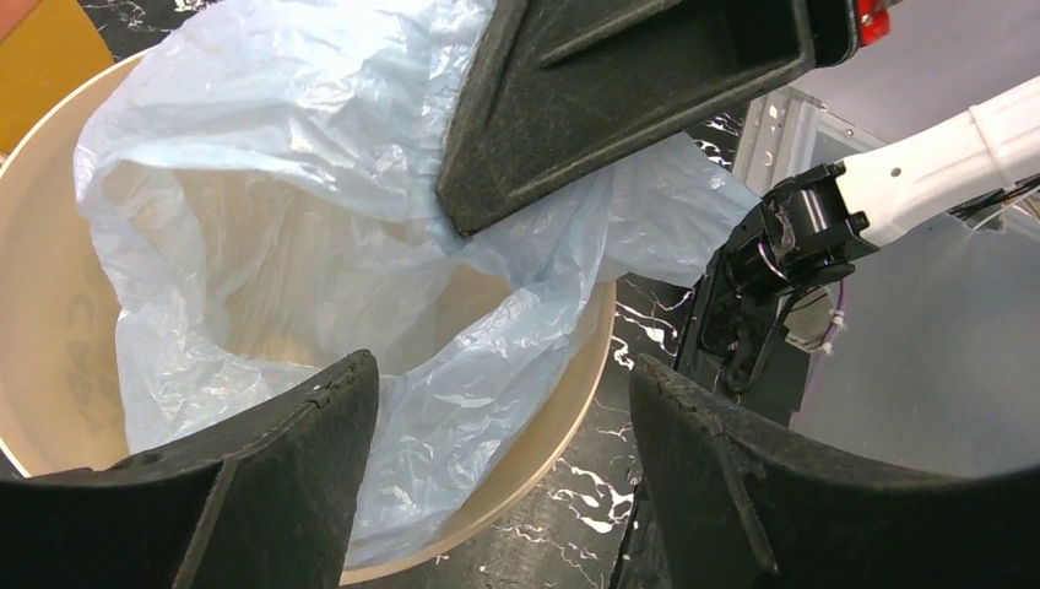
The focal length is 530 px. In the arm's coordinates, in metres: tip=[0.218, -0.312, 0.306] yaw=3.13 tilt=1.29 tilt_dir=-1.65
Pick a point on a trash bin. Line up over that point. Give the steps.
Trash bin: pixel (59, 307)
Where the gripper would land: (502, 362)
Error right in the picture ≈ -0.166 m
Error up in the picture ≈ 0.039 m
Picture right, in the arm's axes = (cos(yaw), sin(yaw)) = (cos(3.13), sin(3.13)) = (-1.000, 0.012)
Picture up, in the arm's axes = (-sin(yaw), cos(yaw)) = (-0.012, -1.000)
Move = error right · picture right + error up · picture up = -0.166 · (-1.000, 0.012) + 0.039 · (-0.012, -1.000) = (0.166, -0.041) m
Target = tip + move = (0.218, -0.312) + (0.166, -0.041) = (0.384, -0.353) m
Length of the move = √(0.166² + (-0.041)²) = 0.171 m
Lined up before moving (within 0.02 m)? 0.171 ≥ 0.02, so no
